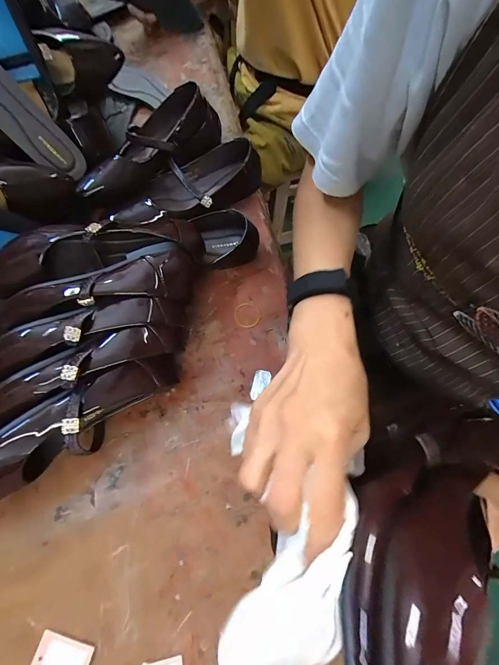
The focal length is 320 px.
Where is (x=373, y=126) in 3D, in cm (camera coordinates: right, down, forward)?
(9.2, -15.3, 24.1)

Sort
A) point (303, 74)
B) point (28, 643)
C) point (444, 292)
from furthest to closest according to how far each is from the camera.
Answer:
point (303, 74) > point (28, 643) > point (444, 292)

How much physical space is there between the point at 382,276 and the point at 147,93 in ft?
1.858

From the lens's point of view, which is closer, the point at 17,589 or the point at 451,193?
the point at 451,193

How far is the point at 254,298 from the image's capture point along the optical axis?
0.448m

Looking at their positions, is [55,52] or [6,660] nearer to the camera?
[6,660]

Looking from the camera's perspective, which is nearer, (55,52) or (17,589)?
(17,589)

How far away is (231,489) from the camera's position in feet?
1.152

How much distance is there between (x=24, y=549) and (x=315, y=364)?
349mm

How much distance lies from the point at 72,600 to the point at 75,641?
0.031 metres

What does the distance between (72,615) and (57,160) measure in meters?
0.513

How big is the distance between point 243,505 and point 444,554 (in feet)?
0.722

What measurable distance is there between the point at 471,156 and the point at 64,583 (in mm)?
478

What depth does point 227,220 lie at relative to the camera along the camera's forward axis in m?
0.433

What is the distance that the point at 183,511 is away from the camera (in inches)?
13.33

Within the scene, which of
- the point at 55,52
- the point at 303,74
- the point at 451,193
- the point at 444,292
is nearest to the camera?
the point at 451,193

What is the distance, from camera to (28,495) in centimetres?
34.3

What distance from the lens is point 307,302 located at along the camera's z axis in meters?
0.269

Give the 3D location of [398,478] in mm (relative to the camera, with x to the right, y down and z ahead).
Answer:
(99, 97, 214)

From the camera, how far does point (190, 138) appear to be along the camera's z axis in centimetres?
49.3

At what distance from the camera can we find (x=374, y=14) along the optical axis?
0.195m

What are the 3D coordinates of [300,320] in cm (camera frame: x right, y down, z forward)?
(4.2, -1.0, 26.5)

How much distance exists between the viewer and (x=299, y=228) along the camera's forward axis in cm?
33.4
